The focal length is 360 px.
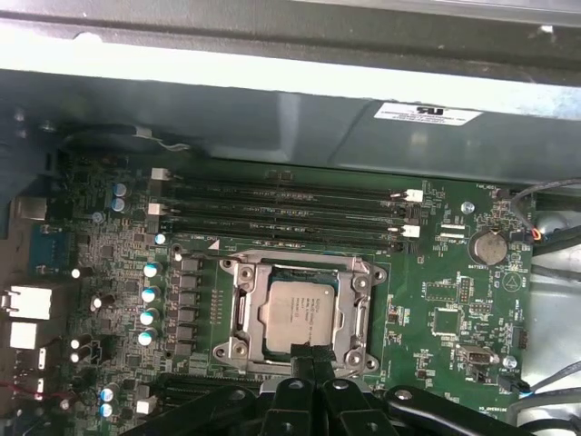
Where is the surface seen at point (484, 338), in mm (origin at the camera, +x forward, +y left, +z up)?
(227, -124, -74)

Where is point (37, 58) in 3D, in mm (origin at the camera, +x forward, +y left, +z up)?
(74, 53, 34)

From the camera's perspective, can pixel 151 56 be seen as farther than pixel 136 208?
No

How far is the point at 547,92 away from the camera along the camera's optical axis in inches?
2.97

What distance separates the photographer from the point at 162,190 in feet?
0.687

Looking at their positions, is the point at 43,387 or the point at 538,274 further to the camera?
the point at 538,274

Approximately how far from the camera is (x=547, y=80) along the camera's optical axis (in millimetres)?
75

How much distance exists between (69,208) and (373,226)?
189mm

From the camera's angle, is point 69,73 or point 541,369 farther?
point 541,369

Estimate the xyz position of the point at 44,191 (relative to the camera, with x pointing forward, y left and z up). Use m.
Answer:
(0.206, 0.143, 0.018)

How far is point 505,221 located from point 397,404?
17.0 centimetres

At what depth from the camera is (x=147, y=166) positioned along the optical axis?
0.737 ft

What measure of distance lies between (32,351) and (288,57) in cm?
22.9

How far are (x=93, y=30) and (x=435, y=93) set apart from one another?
0.073 metres

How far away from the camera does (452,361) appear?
0.227 metres

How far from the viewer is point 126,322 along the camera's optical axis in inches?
8.83

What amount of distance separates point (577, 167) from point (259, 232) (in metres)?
0.171

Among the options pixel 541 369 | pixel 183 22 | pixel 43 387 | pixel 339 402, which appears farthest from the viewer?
pixel 541 369

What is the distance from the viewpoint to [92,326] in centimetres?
22.4

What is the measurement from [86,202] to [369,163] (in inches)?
6.92

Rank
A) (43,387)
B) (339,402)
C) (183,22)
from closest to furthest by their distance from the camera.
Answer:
1. (183,22)
2. (339,402)
3. (43,387)

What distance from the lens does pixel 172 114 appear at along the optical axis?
153mm

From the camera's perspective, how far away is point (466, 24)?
0.243ft
